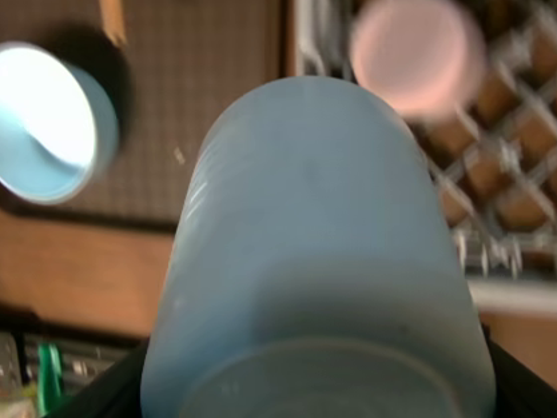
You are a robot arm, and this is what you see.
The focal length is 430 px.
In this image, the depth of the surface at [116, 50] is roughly 36.9 cm.
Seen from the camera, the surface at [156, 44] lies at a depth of 35.8 cm.
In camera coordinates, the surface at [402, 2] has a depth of 20.4 cm.
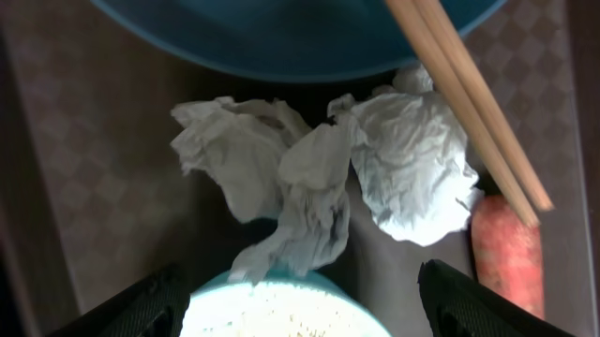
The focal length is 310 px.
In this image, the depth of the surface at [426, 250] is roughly 16.2 cm.
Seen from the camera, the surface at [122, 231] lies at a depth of 15.1 cm.
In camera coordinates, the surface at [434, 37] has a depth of 9.7 cm.
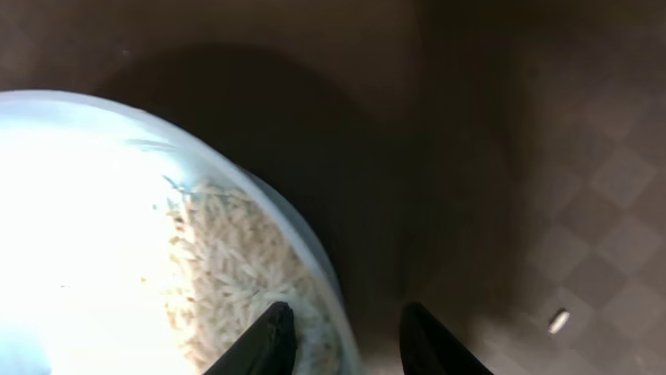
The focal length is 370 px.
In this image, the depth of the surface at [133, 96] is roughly 11.2 cm.
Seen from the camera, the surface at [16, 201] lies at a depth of 10.4 cm.
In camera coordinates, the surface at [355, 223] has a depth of 10.3 cm.
